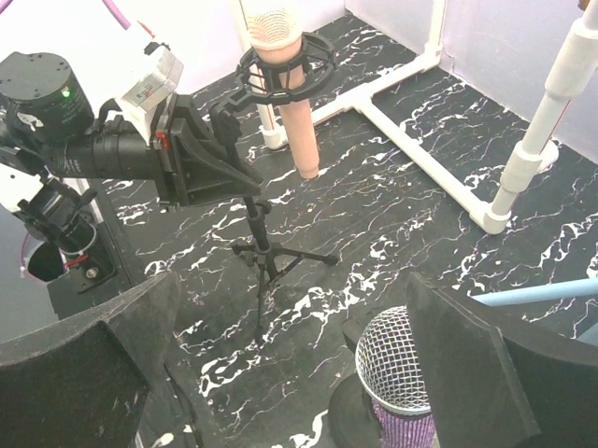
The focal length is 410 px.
is pixel [166, 397] behind pixel [295, 94] depth-wise
(yes/no)
Answer:
yes
Determine whether pixel [173, 371] is positioned at a distance of less than 1 meter from the camera. (yes/no)
Answer:
yes
how far pixel [33, 395] from pixel [242, 406]
Use a full sentence.
Answer:
The vector from pixel [33, 395] to pixel [242, 406] has a length of 0.501 meters.
From the camera's point of view, is pixel [242, 406] or pixel [33, 395] farther away? Use a full sentence.
Answer:
Of pixel [33, 395] and pixel [242, 406], the camera is farther from pixel [242, 406].
From the camera, how far is pixel [135, 188]? Use a full sentence.
Answer:
From the lens, pixel [135, 188] is about 0.773 meters away.
Tell me how far into the scene pixel [60, 386] sits, measured from the camera. Use a full sentence.
Answer:
Pixel [60, 386] appears at a camera distance of 0.074 meters.
How much is the distance from pixel [166, 397] to pixel [60, 386]? Use a full sentence.
Answer:
The distance from pixel [166, 397] to pixel [60, 386] is 0.530 meters.
